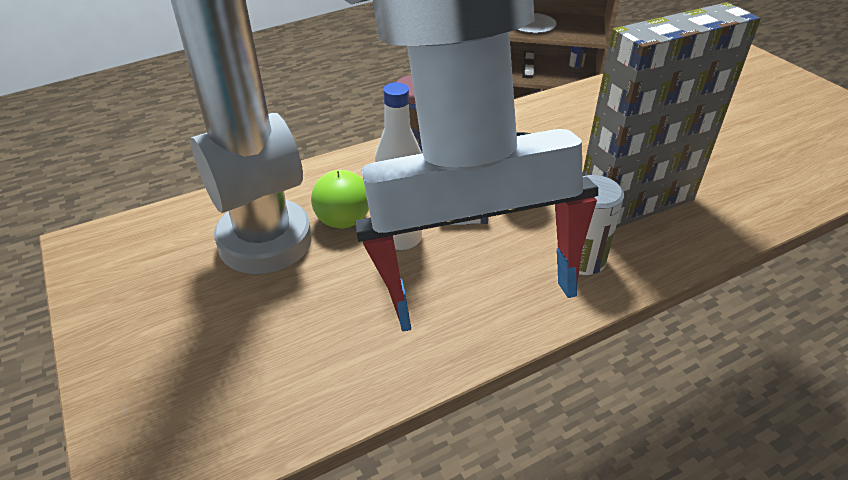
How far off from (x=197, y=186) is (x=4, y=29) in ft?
4.427

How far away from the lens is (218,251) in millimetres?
854

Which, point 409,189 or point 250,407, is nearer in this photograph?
point 409,189

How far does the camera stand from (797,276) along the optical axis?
2.151 m

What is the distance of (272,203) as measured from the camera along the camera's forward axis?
805 mm

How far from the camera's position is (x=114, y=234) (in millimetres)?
898

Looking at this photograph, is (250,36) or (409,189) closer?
(409,189)

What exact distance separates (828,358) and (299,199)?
1740 mm

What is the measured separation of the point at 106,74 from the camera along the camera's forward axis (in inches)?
127.37

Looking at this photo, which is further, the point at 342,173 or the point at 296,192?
the point at 296,192

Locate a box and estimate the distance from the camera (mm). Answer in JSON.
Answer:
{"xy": [666, 104], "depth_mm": 787}

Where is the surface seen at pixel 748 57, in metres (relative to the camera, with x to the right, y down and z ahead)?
(0.675, -0.379, 1.310)

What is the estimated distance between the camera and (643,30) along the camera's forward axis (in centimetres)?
73.9

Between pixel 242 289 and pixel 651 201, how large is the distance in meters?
0.581

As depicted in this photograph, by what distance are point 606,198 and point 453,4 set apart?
1.779 ft

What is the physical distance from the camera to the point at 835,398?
179.0 centimetres

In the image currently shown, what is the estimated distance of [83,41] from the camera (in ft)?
10.315

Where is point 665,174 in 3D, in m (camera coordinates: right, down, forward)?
(0.337, -0.091, 0.879)
